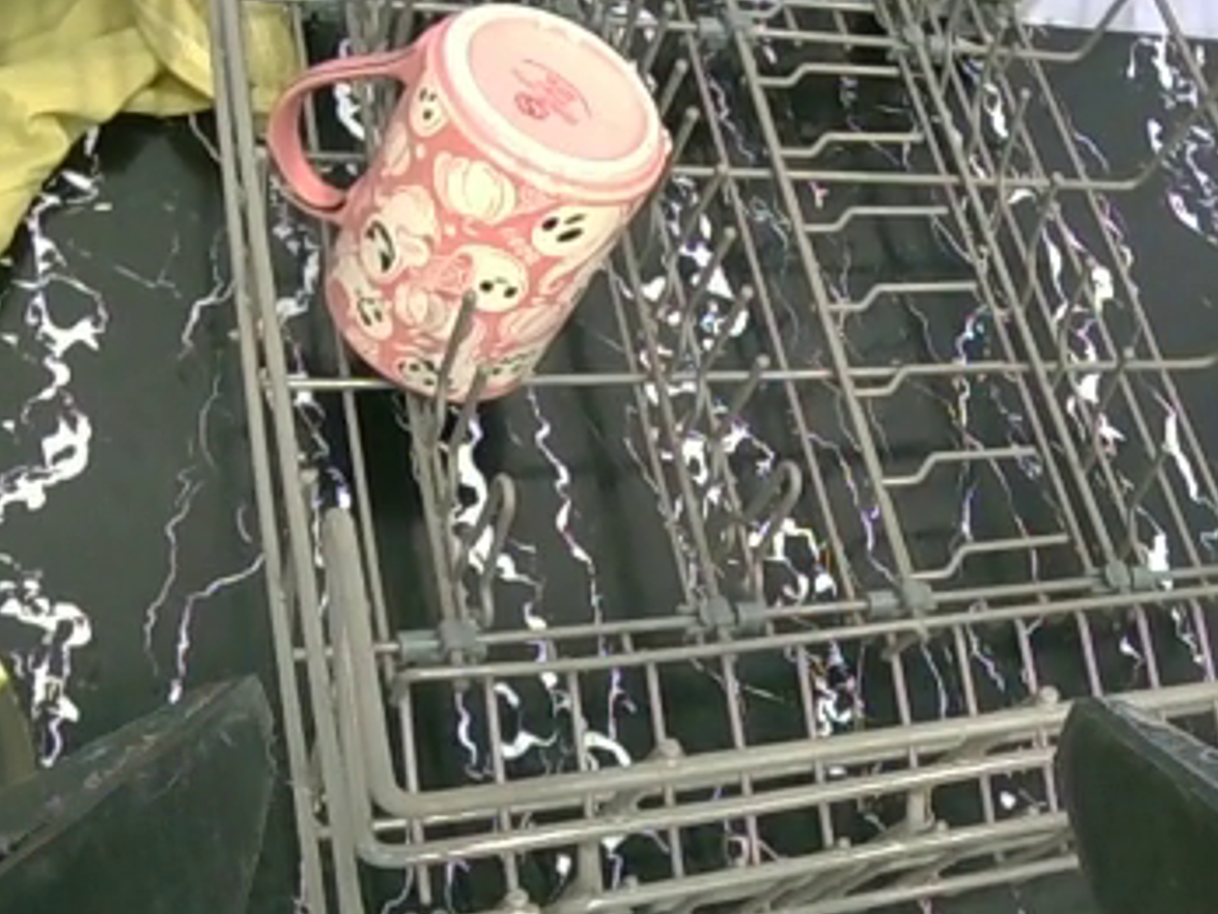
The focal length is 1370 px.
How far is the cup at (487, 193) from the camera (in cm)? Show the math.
True size: about 11.3 cm
Edges: (425, 33), (545, 343)
Apparent size = sqrt((545 - 425)^2 + (343 - 33)^2) = 332 px
Distance = focal length * true size / apparent size = 1370 * 11.3 / 332 = 46.6 cm
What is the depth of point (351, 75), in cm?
47.1
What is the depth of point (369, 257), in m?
0.475
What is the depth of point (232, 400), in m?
0.541
